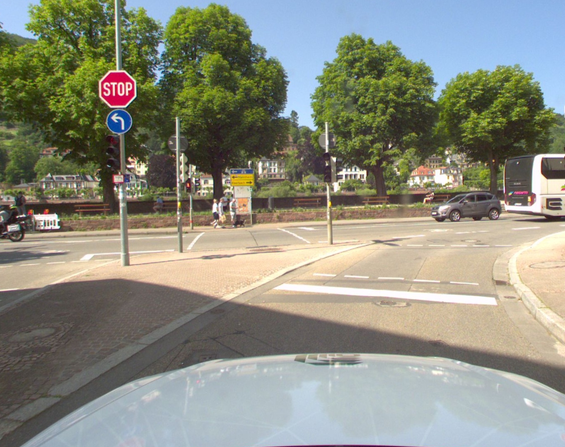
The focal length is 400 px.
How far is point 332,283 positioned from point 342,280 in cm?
28

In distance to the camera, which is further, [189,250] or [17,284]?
[189,250]

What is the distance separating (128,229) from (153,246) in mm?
10952

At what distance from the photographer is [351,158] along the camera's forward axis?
32.6m

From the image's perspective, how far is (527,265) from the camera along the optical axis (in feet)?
28.4

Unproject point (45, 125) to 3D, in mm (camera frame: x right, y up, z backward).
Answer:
(-15315, 6389, -27733)

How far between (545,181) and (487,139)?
48.6 ft

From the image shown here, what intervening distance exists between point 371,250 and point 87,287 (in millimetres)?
7473

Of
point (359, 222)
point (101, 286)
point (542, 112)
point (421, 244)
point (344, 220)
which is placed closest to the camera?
point (101, 286)

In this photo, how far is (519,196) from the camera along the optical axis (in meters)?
19.7

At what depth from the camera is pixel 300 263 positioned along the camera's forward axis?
9.72 metres

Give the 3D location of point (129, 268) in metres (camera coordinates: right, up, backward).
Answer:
(-3.56, -1.03, -10.03)

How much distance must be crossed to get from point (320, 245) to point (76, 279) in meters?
7.25

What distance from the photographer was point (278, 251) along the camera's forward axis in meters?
12.2

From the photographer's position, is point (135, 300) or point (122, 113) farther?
point (122, 113)

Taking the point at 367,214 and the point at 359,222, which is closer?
the point at 359,222

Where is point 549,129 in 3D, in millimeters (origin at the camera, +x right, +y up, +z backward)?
(23451, 8119, -32650)

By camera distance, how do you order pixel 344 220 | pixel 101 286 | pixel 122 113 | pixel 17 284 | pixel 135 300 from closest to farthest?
pixel 135 300 → pixel 101 286 → pixel 17 284 → pixel 122 113 → pixel 344 220

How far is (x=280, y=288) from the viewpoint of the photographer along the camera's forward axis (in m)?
7.42

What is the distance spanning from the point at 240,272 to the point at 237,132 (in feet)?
66.8

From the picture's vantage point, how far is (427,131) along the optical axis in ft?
110

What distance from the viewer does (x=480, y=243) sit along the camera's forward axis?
13.1 meters

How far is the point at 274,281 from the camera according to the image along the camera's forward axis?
26.3ft
